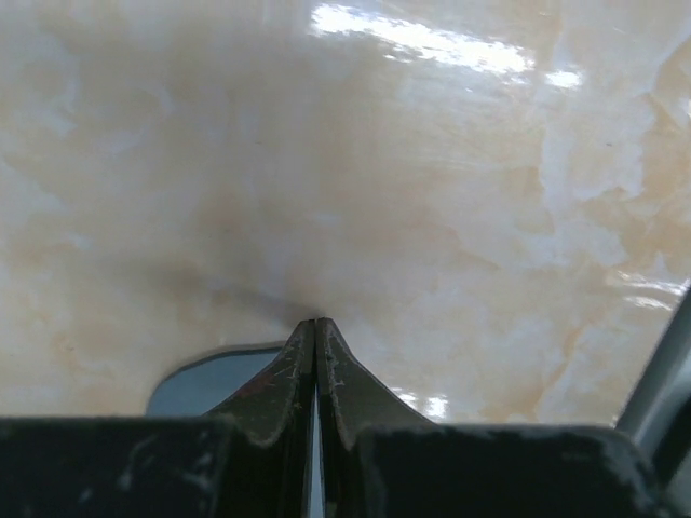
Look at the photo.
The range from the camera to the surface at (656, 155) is 13.6 cm.
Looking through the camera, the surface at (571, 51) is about 12.5 cm away.
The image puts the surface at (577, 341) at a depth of 15.6 cm.
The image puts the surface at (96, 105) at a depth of 12.4 cm.
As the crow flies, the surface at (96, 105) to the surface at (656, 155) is 15.8 cm.
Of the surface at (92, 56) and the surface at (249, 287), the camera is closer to the surface at (92, 56).
